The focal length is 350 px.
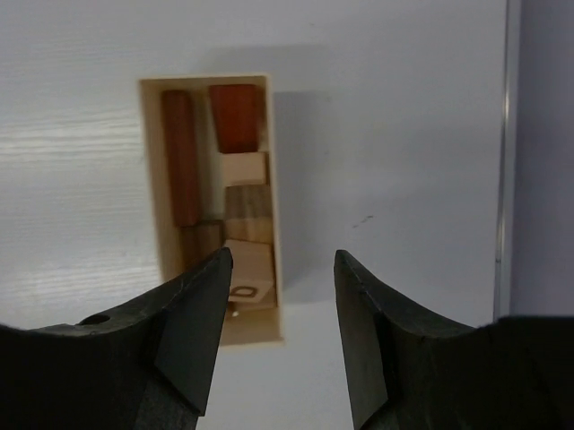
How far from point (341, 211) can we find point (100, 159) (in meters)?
0.187

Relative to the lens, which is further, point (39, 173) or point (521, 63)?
point (521, 63)

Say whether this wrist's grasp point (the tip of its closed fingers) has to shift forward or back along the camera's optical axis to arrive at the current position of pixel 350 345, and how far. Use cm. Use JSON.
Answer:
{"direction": "back", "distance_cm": 4.7}

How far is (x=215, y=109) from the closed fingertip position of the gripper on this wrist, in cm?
12.0

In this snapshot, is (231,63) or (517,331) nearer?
(517,331)

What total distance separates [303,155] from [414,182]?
9.4cm

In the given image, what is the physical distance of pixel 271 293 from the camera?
0.744 ft

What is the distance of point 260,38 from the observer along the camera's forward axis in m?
0.253

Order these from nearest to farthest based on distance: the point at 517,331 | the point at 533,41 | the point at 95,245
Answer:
the point at 517,331
the point at 95,245
the point at 533,41

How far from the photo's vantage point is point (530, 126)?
0.998ft

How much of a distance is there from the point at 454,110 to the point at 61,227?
31.8 cm

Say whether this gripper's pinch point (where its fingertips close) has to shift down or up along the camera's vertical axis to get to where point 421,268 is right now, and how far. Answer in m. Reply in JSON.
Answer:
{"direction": "down", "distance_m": 0.029}

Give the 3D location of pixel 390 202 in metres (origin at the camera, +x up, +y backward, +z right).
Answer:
(0.009, -0.288, 0.079)

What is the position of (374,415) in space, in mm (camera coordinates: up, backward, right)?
(-43, -75, 17)

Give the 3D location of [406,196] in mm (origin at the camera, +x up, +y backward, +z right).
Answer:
(13, -289, 92)

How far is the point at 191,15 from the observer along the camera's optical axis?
9.65 inches

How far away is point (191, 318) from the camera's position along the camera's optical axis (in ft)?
0.310

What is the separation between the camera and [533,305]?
12.62 inches

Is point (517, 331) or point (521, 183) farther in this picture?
point (521, 183)

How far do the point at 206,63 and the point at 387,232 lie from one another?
0.192m

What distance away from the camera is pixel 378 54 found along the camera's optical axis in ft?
0.867

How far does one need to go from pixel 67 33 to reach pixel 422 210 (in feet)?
0.965

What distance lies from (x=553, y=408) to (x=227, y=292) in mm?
125

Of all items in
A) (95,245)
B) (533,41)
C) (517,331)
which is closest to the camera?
(517,331)

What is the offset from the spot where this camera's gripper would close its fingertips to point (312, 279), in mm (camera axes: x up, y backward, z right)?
(-37, -146, 21)

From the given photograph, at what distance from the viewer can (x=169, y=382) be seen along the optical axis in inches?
3.10

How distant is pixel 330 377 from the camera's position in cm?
31.5
